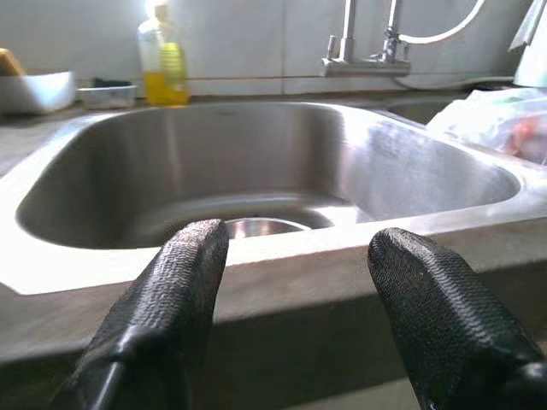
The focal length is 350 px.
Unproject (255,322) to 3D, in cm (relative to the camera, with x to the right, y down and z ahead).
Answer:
(-0.8, 5.1, 15.0)

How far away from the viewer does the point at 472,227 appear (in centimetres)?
21.4

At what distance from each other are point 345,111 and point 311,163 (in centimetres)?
11.3

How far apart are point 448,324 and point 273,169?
0.60m

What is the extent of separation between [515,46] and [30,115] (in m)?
0.88

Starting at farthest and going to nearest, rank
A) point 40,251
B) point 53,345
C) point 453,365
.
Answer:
point 40,251
point 53,345
point 453,365

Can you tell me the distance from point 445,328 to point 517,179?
0.32m

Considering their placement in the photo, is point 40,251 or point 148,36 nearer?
point 40,251

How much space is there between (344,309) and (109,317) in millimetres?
118

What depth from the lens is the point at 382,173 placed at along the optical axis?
0.53 metres

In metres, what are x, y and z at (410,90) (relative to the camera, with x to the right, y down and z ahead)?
(0.284, -0.239, 0.727)

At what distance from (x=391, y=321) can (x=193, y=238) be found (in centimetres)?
5.5

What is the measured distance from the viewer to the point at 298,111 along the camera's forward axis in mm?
617

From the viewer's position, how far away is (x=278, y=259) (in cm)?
18.3

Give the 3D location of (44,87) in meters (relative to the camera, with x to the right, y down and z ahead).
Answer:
(-0.318, -0.162, 0.479)

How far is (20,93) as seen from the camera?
46.7cm

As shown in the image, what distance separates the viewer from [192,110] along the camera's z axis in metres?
0.58

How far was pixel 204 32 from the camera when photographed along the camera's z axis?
593 mm

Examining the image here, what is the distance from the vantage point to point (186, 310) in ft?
0.21

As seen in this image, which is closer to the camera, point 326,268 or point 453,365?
point 453,365

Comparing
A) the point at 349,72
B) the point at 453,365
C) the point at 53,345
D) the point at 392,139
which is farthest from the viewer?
the point at 349,72

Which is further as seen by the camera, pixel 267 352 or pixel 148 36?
pixel 148 36

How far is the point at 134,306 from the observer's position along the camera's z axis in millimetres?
61
